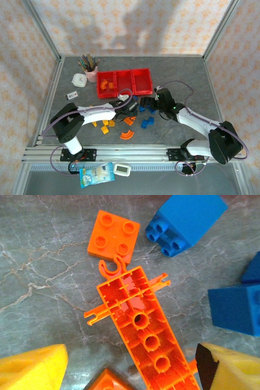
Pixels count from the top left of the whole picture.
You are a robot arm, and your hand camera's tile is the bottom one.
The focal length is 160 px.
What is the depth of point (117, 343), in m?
0.122
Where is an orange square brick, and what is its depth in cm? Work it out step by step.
Location: (113, 235)
Endpoints: (92, 231), (135, 244)
Size in pixels = √((135 - 92)² + (244 - 231)²) = 45 px
Actual size ≈ 3.1 cm
Depth = focal length × actual size / size in pixels = 160 × 3.1 / 45 = 11.0 cm
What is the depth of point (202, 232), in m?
0.102
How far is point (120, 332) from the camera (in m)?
0.101
